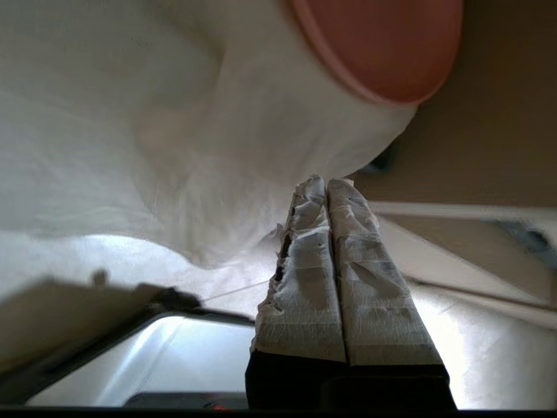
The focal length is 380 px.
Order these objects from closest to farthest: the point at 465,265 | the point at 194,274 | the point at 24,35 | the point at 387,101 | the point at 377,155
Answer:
the point at 24,35, the point at 387,101, the point at 377,155, the point at 465,265, the point at 194,274

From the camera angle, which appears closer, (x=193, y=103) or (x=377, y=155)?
(x=193, y=103)

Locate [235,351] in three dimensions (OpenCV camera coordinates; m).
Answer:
(-0.058, 0.195, 0.515)

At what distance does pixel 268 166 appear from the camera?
11.92 inches

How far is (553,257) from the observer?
765 millimetres

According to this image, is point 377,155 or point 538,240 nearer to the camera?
point 377,155

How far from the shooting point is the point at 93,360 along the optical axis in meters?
0.41

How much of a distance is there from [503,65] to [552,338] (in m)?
2.29

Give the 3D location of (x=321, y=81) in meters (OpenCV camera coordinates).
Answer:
(0.030, -0.087, 0.256)

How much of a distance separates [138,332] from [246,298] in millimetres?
395

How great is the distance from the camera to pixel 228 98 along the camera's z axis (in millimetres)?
244

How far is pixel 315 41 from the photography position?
23.3 cm

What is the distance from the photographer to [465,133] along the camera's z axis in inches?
12.80

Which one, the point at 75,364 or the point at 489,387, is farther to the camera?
the point at 489,387

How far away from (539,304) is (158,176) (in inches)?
38.77

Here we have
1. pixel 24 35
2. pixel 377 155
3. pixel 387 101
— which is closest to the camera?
pixel 24 35

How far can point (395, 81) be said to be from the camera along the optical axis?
0.30 meters

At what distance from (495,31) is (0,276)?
693 mm

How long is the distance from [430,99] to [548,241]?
1.531 feet

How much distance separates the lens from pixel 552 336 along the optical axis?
196.9 cm

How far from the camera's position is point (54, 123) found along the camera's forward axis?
0.741 ft

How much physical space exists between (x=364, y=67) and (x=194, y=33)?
13.2 centimetres

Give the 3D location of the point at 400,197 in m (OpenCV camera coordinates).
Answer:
(0.117, -0.011, 0.355)
